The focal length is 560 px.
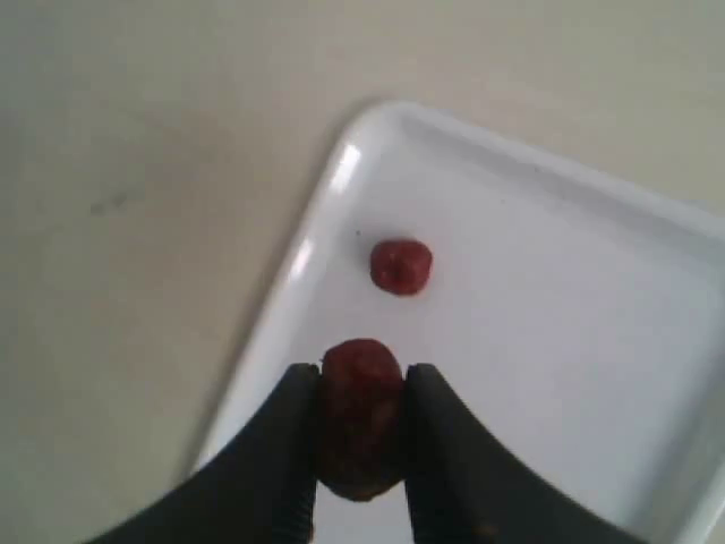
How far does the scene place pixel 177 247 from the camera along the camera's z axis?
0.351 meters

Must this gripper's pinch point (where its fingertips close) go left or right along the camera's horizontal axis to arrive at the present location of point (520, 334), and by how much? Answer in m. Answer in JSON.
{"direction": "right", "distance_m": 0.062}

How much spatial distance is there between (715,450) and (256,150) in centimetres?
25.4

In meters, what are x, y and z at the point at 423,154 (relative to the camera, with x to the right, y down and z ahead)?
(0.028, -0.043, 0.252)

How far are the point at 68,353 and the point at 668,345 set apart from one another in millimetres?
386

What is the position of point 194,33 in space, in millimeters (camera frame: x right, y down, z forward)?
(-110, -144, 371)

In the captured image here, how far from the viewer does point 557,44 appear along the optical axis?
0.226m

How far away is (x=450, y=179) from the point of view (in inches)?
9.55

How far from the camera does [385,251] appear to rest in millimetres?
236

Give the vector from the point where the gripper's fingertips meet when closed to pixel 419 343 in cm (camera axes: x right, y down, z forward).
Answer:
(2.6, 0.8, 12.0)

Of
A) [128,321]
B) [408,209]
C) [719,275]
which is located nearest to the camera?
[719,275]

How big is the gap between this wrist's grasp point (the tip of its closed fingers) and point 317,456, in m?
0.016

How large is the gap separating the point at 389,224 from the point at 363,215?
0.016 meters

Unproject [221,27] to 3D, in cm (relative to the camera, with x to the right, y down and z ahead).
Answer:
(-8.8, -14.1, 35.5)

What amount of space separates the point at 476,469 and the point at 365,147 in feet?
0.675

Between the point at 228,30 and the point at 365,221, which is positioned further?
the point at 228,30

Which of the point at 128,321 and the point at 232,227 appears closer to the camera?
the point at 232,227

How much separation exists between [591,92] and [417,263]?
9.4cm

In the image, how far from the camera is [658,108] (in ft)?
0.660

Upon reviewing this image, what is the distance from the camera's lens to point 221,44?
1.157 ft

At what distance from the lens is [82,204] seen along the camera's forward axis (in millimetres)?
425

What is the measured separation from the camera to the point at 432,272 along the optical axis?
0.241 meters

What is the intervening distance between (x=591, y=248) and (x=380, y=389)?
0.127m

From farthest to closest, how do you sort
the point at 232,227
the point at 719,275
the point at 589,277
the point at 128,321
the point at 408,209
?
the point at 128,321, the point at 232,227, the point at 408,209, the point at 589,277, the point at 719,275

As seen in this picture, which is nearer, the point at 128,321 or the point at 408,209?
the point at 408,209

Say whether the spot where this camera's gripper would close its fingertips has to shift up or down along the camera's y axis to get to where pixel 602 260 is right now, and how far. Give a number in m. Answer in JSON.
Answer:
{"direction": "up", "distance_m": 0.029}

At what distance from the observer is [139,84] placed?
401 mm
